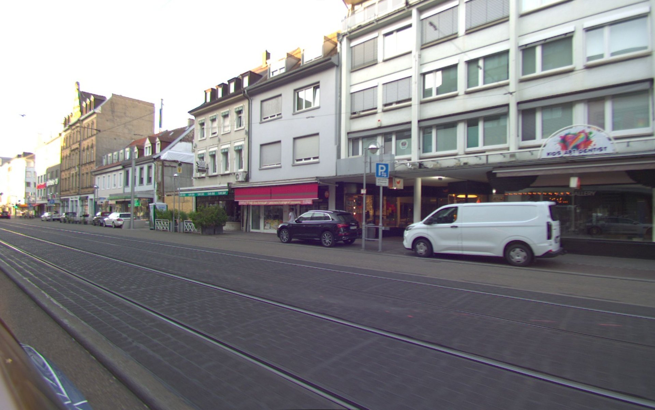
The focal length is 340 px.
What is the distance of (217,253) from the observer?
12.1 metres

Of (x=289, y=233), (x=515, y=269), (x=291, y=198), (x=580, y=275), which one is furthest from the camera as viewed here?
(x=291, y=198)

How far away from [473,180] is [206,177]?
21.9 metres

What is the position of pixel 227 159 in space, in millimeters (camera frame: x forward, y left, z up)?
(29188, 8119, 3706)

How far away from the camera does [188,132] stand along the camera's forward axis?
40444 mm

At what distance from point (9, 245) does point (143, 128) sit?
48.4 m

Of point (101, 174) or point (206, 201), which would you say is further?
point (101, 174)

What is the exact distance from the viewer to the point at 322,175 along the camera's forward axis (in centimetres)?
2120

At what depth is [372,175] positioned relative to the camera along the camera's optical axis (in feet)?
54.9

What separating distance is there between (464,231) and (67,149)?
244ft

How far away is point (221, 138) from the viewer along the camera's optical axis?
94.8 ft

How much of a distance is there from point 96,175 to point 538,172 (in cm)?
5702

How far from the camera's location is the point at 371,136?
1946 centimetres

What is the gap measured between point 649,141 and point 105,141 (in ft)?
202

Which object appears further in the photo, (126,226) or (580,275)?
(126,226)

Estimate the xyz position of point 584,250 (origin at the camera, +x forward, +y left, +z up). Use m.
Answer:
(12.53, -9.64, -1.68)

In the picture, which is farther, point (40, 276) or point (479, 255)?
point (479, 255)

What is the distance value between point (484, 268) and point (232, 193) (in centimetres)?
1921

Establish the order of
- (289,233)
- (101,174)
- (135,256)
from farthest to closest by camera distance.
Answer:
1. (101,174)
2. (289,233)
3. (135,256)

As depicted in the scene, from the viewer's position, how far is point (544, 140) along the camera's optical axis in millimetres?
13910

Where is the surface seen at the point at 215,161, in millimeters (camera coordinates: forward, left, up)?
(30520, 9590, 3715)

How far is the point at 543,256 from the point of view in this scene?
9876 millimetres

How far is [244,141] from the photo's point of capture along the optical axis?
26692mm
